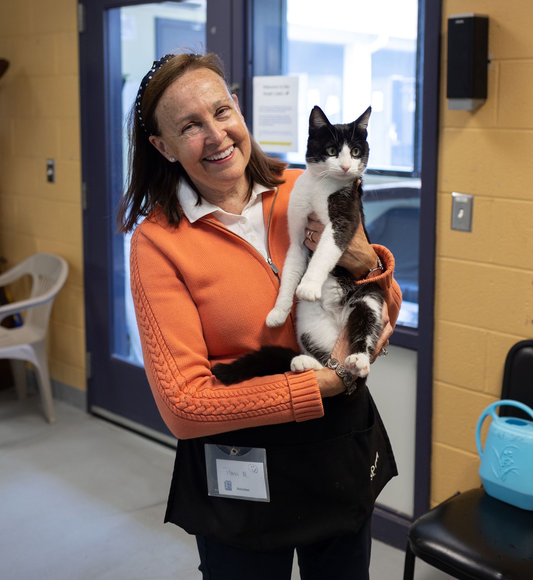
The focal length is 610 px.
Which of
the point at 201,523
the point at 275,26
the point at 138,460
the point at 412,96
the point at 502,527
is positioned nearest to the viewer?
the point at 201,523

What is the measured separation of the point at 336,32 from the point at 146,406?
2.08 meters

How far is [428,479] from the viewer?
7.38ft

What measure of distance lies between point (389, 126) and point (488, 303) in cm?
75

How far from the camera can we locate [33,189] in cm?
371

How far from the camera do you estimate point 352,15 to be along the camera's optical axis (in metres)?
2.32

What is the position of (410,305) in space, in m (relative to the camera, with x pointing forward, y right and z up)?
(2.32, 0.54, -0.06)

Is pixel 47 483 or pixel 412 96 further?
pixel 47 483

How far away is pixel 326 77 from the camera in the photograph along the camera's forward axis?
2438mm

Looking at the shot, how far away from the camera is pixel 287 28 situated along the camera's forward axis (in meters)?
2.55

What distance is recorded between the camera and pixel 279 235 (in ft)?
4.43

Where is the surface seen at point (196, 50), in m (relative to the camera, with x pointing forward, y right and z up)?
(1.37, -0.15, 0.53)

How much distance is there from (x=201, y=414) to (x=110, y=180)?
95.6 inches

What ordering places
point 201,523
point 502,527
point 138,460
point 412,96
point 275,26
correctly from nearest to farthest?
point 201,523
point 502,527
point 412,96
point 275,26
point 138,460

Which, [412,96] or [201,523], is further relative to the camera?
[412,96]

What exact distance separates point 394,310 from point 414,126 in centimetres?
98

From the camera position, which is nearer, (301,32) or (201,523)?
(201,523)

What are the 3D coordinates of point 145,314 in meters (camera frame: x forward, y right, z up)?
(1.17, -0.23, -0.05)

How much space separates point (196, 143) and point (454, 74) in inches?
39.9

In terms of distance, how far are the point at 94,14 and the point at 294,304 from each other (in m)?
2.55

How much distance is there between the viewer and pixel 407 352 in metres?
2.27

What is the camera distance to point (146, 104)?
1.24 metres

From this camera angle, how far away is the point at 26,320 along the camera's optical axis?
140 inches
